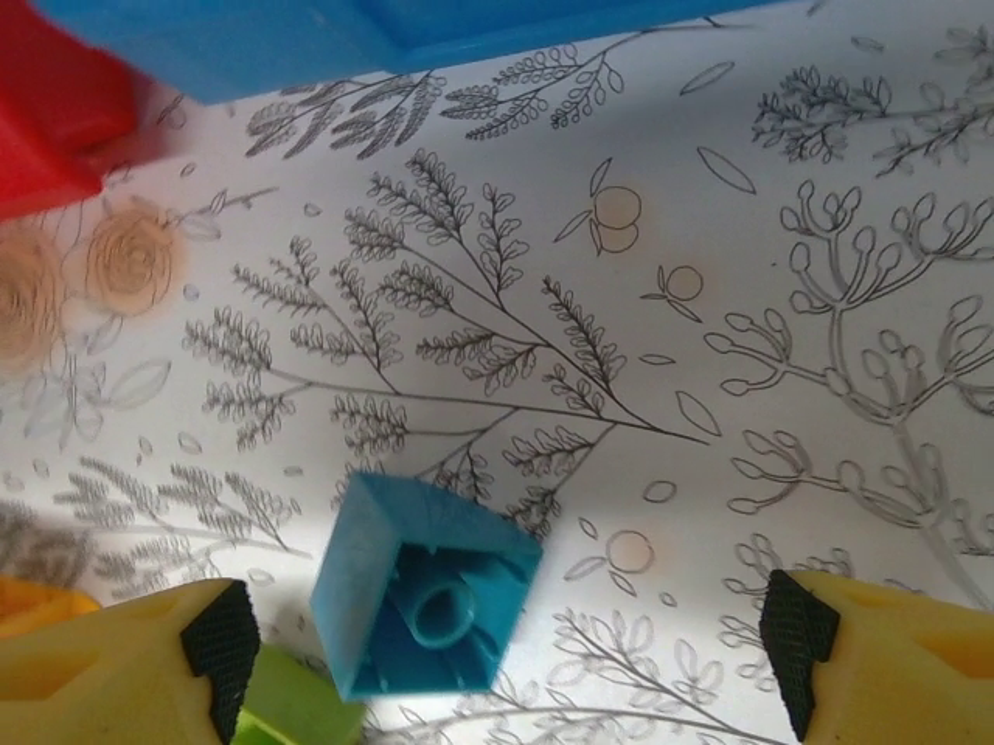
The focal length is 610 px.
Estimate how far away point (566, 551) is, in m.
0.126
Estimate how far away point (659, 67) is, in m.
0.120
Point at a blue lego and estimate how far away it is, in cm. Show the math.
Pixel: (426, 575)
Edge pixels: (385, 694), (454, 494)
Span in pixels = √((454 - 385)² + (694 - 494)²) = 212 px
Actual span ≈ 3.9 cm
Depth = focal length · actual span / span in pixels = 610 · 3.9 / 212 = 11.2 cm
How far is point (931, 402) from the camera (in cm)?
10.9
